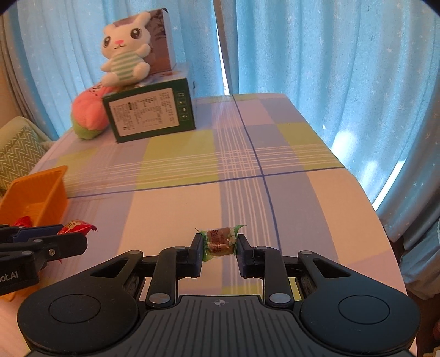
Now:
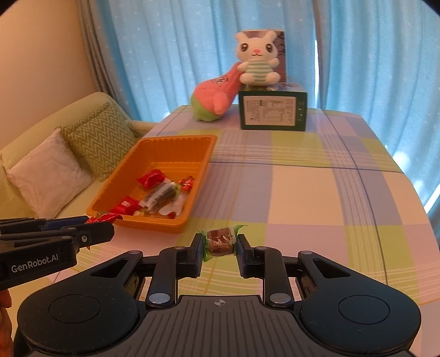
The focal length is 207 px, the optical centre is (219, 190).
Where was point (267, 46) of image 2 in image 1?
[133, 31]
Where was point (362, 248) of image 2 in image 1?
hidden
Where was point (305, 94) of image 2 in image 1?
[185, 81]
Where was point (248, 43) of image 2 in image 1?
[111, 35]
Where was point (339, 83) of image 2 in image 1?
[254, 60]
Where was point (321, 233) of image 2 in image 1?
hidden
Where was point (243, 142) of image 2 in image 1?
[112, 162]
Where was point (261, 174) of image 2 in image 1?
[116, 210]
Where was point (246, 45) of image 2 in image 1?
[109, 38]
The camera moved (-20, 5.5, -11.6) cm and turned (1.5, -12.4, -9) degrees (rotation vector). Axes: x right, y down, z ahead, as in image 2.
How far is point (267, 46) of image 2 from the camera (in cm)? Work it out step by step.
In image 1: (133, 31)
Lens distortion: too large to triangulate
Depth ≈ 48.0 cm
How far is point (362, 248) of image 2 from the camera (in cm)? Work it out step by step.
In image 1: hidden, so can't triangulate
Depth ≈ 28.6 cm
